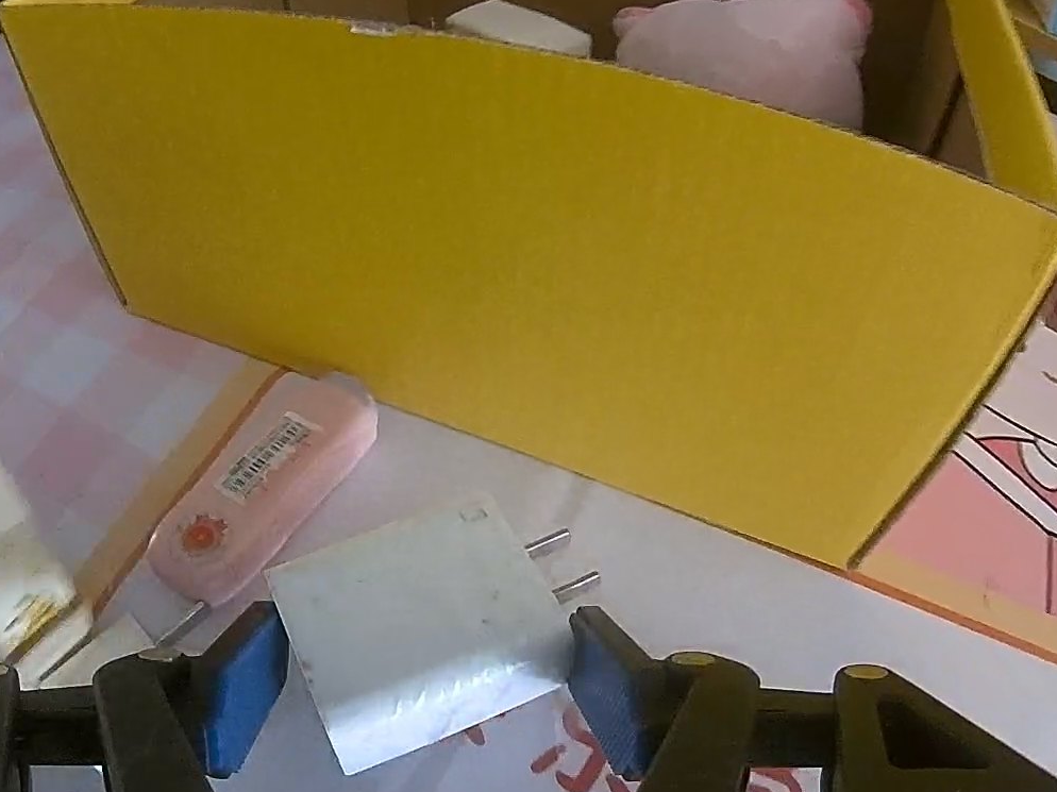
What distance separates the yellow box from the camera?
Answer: 6.1 inches
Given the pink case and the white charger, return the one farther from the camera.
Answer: The pink case
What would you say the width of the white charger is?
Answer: 1.8 inches
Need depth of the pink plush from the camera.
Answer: 8.5 inches
